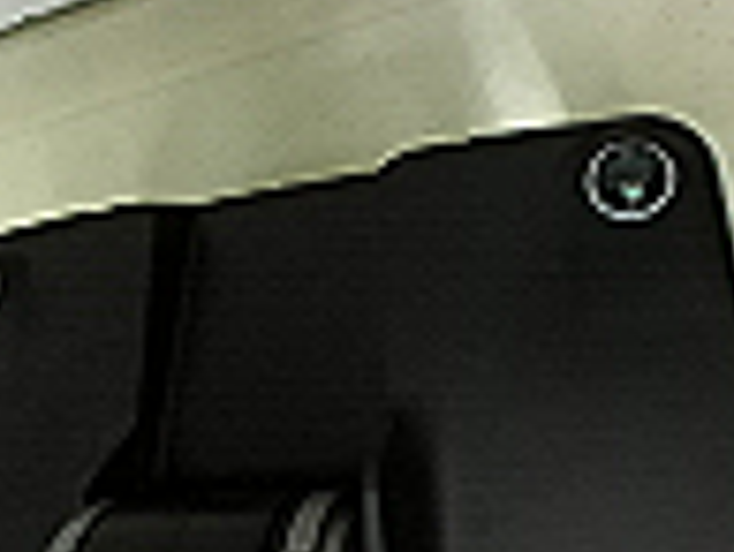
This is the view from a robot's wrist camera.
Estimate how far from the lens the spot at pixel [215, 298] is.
564 mm
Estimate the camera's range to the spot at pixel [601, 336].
412 mm
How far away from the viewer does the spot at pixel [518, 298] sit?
432 mm
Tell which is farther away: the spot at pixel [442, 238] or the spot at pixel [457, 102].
The spot at pixel [457, 102]
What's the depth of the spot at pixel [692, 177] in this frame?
418 mm
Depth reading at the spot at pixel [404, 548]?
400 mm
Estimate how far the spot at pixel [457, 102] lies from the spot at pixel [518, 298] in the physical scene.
423 mm
